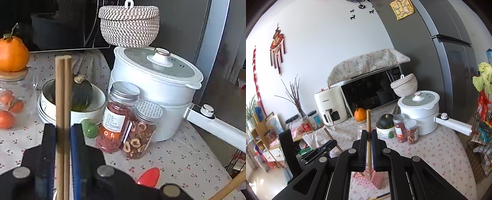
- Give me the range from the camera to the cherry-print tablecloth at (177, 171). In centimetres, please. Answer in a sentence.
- The estimated depth of the cherry-print tablecloth at (177, 171) from the camera is 46.0cm.
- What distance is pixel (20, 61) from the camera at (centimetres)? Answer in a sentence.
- Pixel (20, 61) is at a depth of 37.3cm.
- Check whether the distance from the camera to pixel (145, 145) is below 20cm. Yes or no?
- No
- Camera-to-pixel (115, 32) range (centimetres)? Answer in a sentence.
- The camera sees pixel (115, 32) at a depth of 51.7cm.
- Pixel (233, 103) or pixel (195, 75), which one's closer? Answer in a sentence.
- The nearer to the camera, of pixel (195, 75) and pixel (233, 103), is pixel (195, 75).
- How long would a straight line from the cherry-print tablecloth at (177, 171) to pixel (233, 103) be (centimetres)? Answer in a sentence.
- Taking depth into account, the cherry-print tablecloth at (177, 171) and pixel (233, 103) are 166.0cm apart.
